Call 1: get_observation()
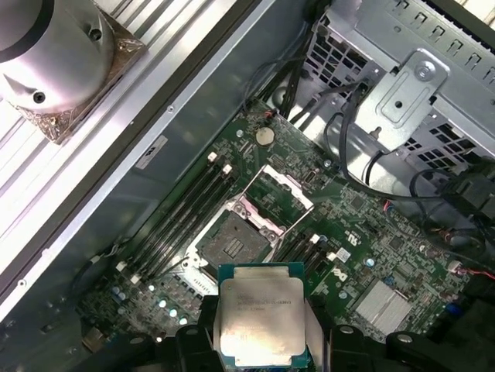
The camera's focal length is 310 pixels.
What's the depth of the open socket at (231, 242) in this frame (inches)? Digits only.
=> 12.8
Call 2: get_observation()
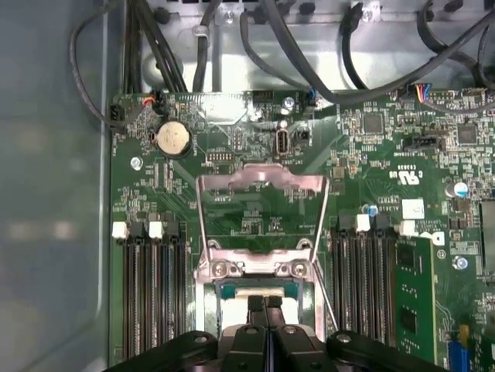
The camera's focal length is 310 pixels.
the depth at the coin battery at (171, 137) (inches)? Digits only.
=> 7.2
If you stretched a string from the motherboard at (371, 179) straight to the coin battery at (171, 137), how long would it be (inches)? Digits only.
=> 4.9
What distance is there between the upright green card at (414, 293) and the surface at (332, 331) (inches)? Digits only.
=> 2.0
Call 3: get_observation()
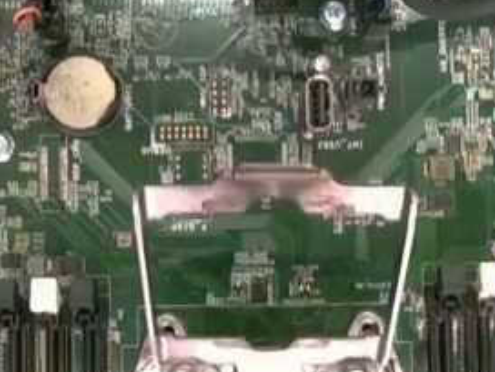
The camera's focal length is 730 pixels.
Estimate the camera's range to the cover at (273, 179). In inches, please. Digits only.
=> 7.9
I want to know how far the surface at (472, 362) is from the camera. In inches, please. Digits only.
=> 7.7
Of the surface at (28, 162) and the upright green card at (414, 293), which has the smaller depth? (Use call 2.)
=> surface at (28, 162)
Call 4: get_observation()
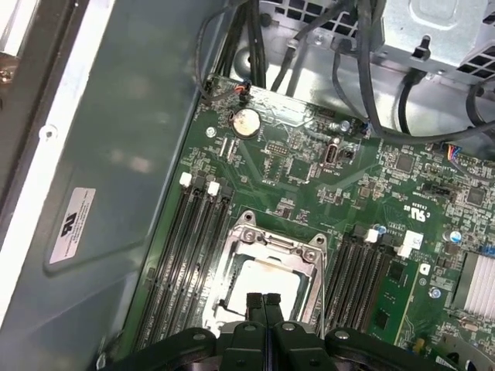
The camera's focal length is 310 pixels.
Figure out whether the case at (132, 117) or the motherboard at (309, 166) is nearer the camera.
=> case
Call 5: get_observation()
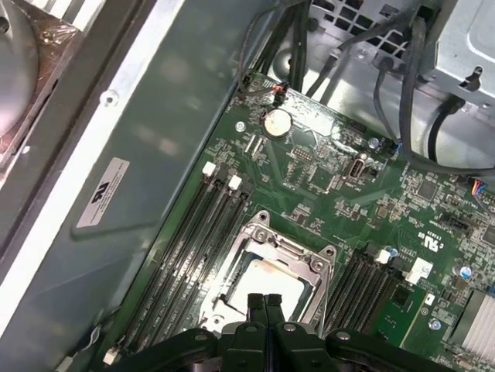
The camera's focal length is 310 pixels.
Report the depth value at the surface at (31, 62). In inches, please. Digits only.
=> 9.6
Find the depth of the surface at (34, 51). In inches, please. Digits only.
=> 9.7
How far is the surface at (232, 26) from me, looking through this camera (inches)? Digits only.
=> 6.3
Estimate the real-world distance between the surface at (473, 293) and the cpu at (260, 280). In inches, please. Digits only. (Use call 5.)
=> 6.2
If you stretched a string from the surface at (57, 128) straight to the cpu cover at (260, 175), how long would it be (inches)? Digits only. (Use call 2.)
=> 4.2
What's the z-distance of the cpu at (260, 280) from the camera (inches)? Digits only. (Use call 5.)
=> 8.6
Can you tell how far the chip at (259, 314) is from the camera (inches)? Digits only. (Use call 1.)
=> 6.1
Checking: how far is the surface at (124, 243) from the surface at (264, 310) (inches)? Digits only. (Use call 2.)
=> 3.5
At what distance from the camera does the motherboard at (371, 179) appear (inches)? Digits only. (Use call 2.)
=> 7.3
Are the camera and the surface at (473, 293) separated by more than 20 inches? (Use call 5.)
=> no
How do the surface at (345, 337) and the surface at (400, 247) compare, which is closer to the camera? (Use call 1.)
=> surface at (345, 337)
